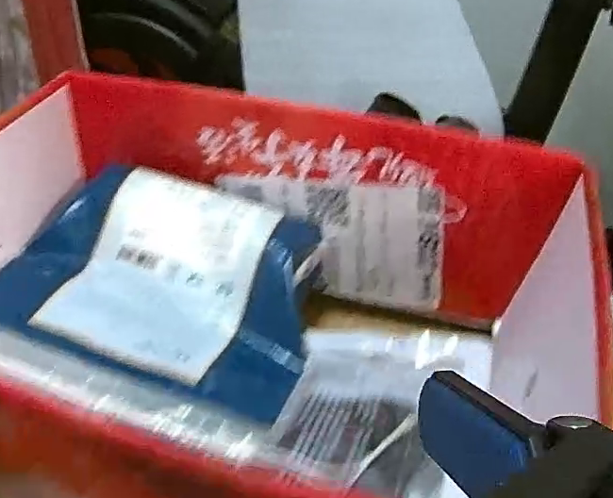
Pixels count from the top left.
Operator: Quick one: depth of the blue packet near (262, 355), in millimeters? Number only.
Robot: 335
Operator: What's the camera depth reading for the red cardboard box near (555, 213), in millimeters? Number only.
Robot: 352
Operator: The spot at pixel (230, 8) closer than the spot at pixel (303, 218)? True or false?
Robot: false
Operator: The blue packet near (262, 355) from the spot at pixel (554, 377), distance, in millimeters? Number only.
Robot: 139
Operator: What depth does the camera see the spot at pixel (514, 81) at, in millimeters? Number only.
Robot: 1093
Operator: does the spot at pixel (554, 377) sit closer to the lens than the spot at pixel (407, 397) does
True or false?
Robot: true
Operator: what depth is the spot at pixel (73, 126) at
Give it in millimeters. Number only.
Robot: 409
Operator: What's the distance to the spot at pixel (239, 447) from the camera position, in millimeters? Number only.
Robot: 286
